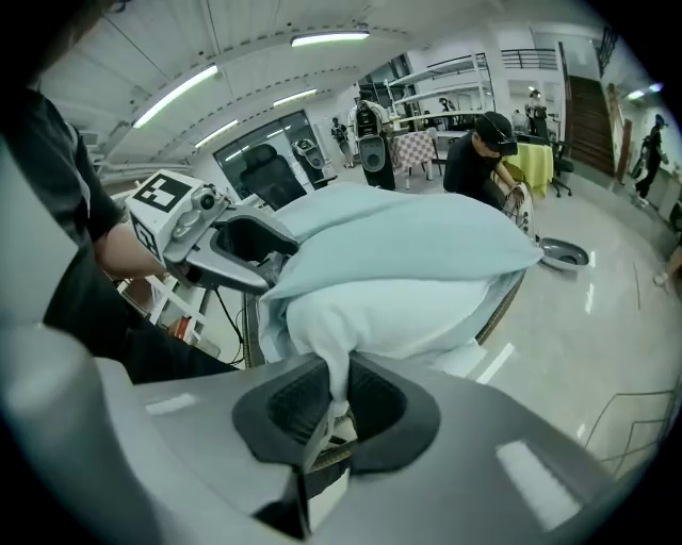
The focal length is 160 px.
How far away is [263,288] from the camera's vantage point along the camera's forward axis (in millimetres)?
141

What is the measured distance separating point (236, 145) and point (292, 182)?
5.245 metres

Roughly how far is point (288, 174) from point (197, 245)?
1500mm

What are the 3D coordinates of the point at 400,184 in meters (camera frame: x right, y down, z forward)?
(0.991, -1.468, 2.378)

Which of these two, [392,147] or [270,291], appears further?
[392,147]

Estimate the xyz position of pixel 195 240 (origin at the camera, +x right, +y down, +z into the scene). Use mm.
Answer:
(-151, -34, 132)

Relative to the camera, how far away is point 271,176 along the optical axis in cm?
118.5

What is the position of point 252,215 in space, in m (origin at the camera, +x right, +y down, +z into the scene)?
(-0.108, -0.071, 0.176)

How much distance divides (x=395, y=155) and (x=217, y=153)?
5703mm

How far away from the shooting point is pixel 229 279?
133mm

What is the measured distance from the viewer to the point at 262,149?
1.093 meters

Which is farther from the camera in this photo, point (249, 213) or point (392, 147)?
point (392, 147)

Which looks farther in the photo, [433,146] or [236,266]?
[433,146]

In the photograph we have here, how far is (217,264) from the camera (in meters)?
0.131

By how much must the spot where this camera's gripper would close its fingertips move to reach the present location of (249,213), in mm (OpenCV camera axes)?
(-105, -127, 71)

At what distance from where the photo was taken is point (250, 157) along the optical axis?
3.400 ft

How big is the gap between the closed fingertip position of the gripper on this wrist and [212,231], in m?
0.171

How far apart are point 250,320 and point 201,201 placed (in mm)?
346

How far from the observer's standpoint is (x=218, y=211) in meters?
0.160

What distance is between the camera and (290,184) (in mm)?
1323

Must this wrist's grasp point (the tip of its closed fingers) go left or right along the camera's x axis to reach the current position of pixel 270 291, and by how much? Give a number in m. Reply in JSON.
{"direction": "left", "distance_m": 0.057}

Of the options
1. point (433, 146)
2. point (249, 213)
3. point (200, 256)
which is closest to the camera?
point (200, 256)

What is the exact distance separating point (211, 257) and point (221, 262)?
0.013 m

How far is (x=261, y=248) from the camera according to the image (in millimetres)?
200

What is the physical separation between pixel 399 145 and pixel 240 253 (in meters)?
2.445

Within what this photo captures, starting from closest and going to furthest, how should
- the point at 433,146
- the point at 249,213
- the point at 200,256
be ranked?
the point at 200,256 → the point at 249,213 → the point at 433,146
